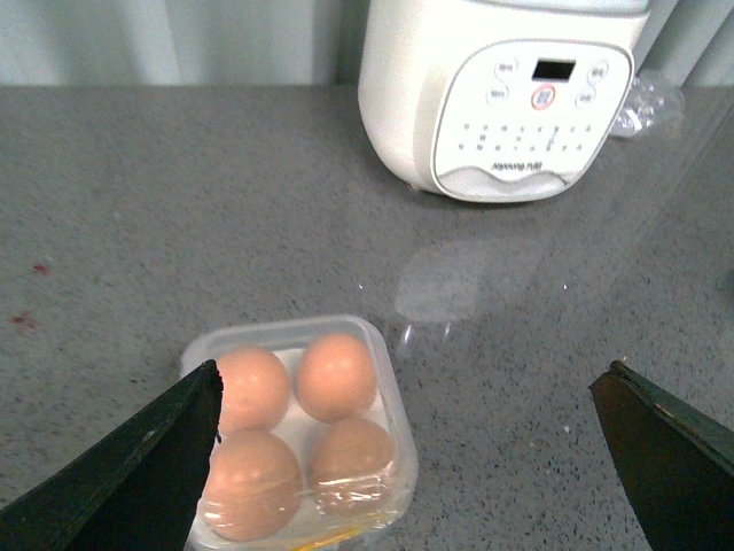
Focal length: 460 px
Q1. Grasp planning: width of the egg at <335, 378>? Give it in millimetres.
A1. approximately 37 millimetres

